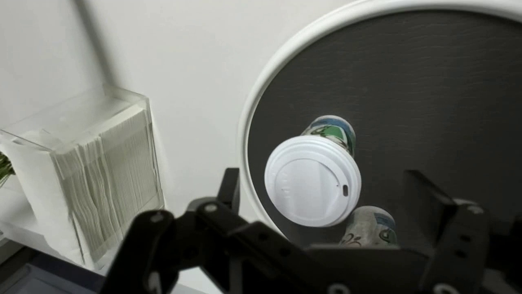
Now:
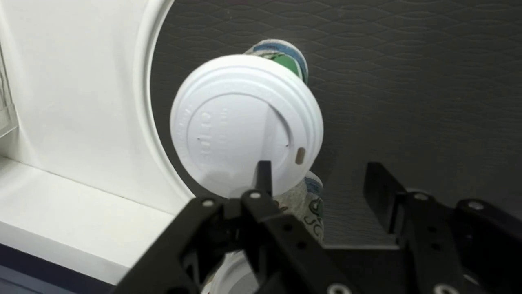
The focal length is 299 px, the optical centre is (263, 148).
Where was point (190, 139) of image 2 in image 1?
[277, 190]
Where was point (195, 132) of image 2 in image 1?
[280, 186]
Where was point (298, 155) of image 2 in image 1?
[344, 190]
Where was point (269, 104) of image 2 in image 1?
[319, 162]
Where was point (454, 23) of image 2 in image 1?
[451, 79]
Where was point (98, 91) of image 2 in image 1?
[214, 171]
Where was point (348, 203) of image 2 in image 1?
[422, 231]
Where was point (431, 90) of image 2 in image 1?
[454, 127]
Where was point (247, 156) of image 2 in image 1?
[313, 195]
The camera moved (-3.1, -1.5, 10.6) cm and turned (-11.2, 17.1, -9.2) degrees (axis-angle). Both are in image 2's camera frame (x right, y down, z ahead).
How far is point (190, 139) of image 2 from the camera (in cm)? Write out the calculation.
Same point in image 1: (277, 190)
Lens distortion: small
Corrected for the turn = (277, 190) rotated by (11.2, -17.1, 9.2) degrees = (184, 126)
Disparity in y = 126 - 139 = -13 px
Pixels from centre = 126 - 148 = -22 px
Depth = (focal length * move down - pixels from centre * move ahead) / disparity = (299 * (-1.5) - (-22) * 10.6) / (-13) = (-448.5 - (-233.2)) / (-13) = -215.3 / (-13) = 16.6 cm
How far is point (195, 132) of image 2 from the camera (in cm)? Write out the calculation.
Same point in image 1: (280, 186)
Lens distortion: small
Corrected for the turn = (280, 186) rotated by (11.2, -17.1, 9.2) degrees = (188, 122)
Disparity in y = 122 - 132 = -10 px
Pixels from centre = 122 - 148 = -26 px
Depth = (focal length * move down - pixels from centre * move ahead) / disparity = (299 * (-1.5) - (-26) * 10.6) / (-10) = (-448.5 - (-275.6)) / (-10) = -172.9 / (-10) = 17.3 cm
